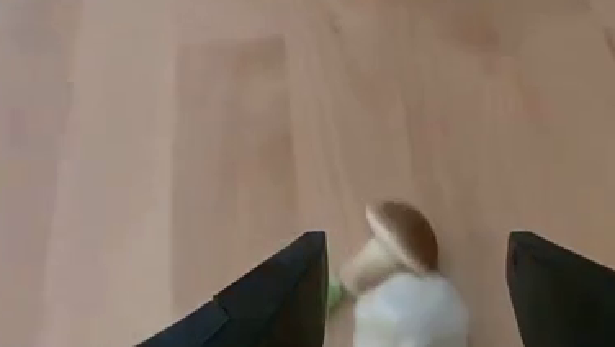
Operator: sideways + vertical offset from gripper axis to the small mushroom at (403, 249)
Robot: Shift 1 millimetre left and 24 millimetres down.
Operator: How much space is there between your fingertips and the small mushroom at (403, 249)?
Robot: The gap is 57 millimetres.
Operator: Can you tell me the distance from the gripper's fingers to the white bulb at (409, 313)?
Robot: Around 49 millimetres to the white bulb at (409, 313).
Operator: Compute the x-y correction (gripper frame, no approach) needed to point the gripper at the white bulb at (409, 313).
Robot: It's 1 millimetre right and 35 millimetres down.
